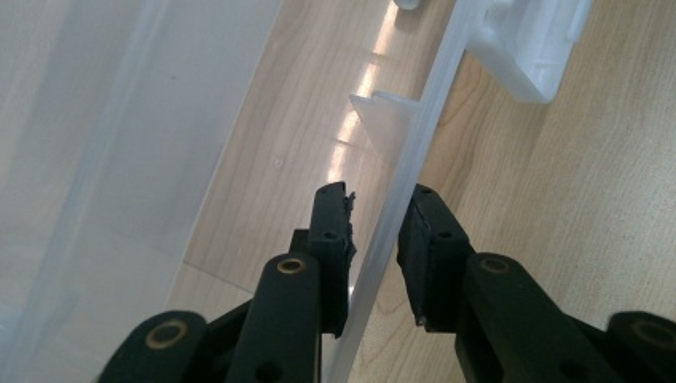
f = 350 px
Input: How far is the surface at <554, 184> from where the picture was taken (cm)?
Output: 16.7 cm
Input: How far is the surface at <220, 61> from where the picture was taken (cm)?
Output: 20.9 cm
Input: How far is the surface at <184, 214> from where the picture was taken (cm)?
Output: 20.7 cm
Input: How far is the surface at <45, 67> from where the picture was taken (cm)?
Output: 23.1 cm
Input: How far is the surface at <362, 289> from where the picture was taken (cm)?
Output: 8.5 cm
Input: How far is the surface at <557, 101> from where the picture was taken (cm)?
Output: 16.9 cm
